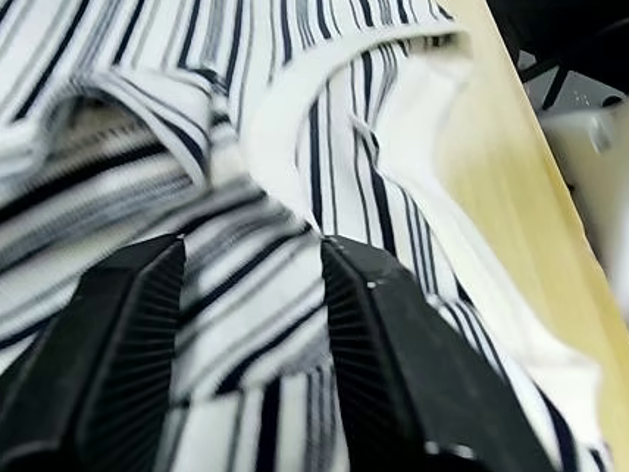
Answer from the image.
<question>Which has the larger depth value, the spot at pixel (440,316) or the spot at pixel (393,202)?</question>
<answer>the spot at pixel (393,202)</answer>
<question>Which of the spot at pixel (218,419) and the spot at pixel (401,86) is at the greater distance from the camera?</question>
<answer>the spot at pixel (401,86)</answer>
<question>In this picture, how far from the camera is the spot at pixel (182,427)?</question>
<answer>0.090 meters</answer>
<question>How far is it from the spot at pixel (401,86) over to the spot at pixel (90,305)?</question>
<answer>0.143 meters</answer>
<question>Of the spot at pixel (90,305) and the spot at pixel (24,15), which has the smaller depth?</question>
<answer>the spot at pixel (90,305)</answer>
<question>If you measured straight from the spot at pixel (24,15) to the spot at pixel (440,316) with a ruler, what would you get?</question>
<answer>0.152 meters</answer>
